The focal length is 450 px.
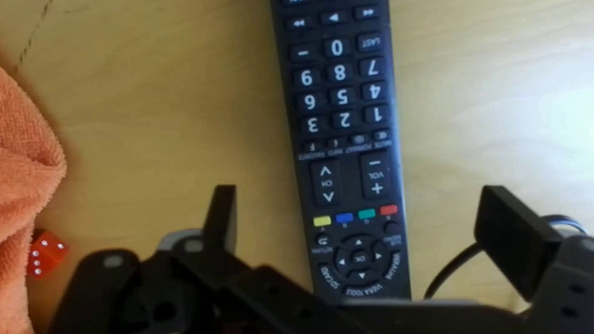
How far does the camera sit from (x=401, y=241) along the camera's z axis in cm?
22.2

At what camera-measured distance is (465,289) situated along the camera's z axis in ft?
0.891

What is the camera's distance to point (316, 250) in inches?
8.58

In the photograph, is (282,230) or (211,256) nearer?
(211,256)

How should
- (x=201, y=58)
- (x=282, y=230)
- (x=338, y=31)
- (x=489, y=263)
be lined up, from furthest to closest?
(x=489, y=263)
(x=282, y=230)
(x=201, y=58)
(x=338, y=31)

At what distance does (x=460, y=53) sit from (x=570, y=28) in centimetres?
5.5

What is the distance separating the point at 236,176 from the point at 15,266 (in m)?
0.112

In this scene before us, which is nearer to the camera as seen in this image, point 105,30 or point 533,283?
point 533,283

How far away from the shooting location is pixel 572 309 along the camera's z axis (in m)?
0.089

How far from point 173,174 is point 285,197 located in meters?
0.060

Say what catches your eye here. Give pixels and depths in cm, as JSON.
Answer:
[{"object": "red die", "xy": [45, 253], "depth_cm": 21.8}]

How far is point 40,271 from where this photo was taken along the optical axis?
0.218 metres

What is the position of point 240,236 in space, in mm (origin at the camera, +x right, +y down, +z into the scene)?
(-31, 38, 243)

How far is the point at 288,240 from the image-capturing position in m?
0.247

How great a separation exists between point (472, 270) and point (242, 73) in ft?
0.571

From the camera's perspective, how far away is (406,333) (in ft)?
0.292

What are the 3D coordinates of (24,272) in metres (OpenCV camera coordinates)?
(-0.130, 0.051, 0.207)

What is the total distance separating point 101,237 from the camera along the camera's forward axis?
23.3cm
